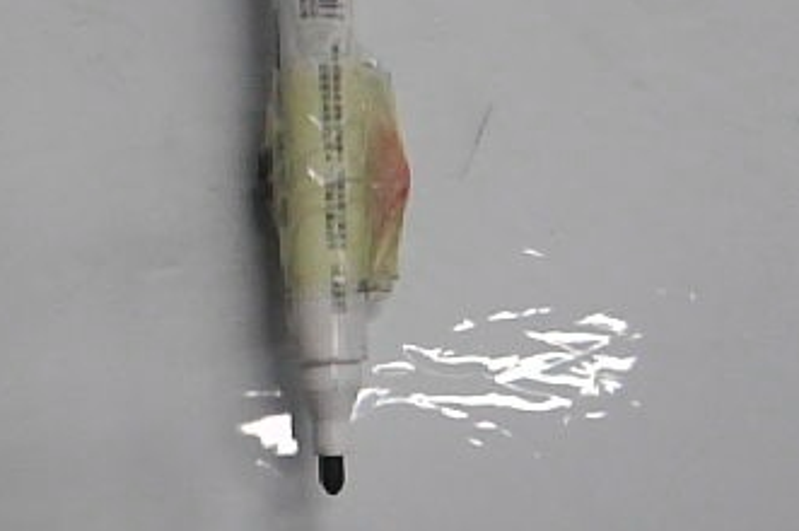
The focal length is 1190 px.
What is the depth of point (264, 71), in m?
0.248
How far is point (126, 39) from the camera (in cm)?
24.5
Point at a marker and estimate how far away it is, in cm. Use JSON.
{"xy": [336, 155], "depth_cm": 22.2}
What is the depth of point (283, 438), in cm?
24.7
